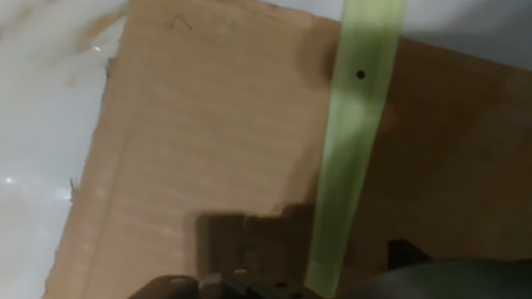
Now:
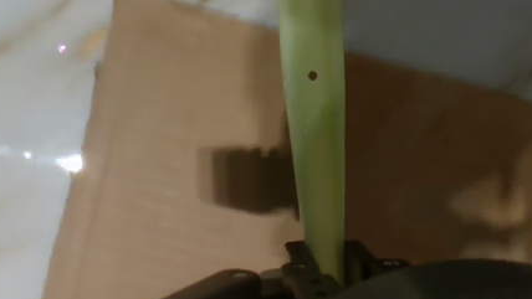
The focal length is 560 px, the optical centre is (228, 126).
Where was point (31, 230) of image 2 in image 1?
[16, 258]
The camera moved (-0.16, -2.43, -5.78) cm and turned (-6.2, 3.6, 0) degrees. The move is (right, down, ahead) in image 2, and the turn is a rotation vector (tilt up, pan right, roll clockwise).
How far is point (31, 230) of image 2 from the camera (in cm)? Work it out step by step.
Match in image 1: (16, 258)
Lens distortion: small
Corrected for the turn = (16, 258) rotated by (6.2, -3.6, 0) degrees = (-21, 198)
Disparity in x = -21 - 31 = -52 px
Pixels from centre = -21 - 228 = -249 px
Depth = (focal length * move right - pixels from centre * move ahead) / disparity = (560 * (-0.16) - (-249) * (-5.78)) / (-52) = (-89.6 - 1439.22) / (-52) = -1528.82 / (-52) = 29.4 cm
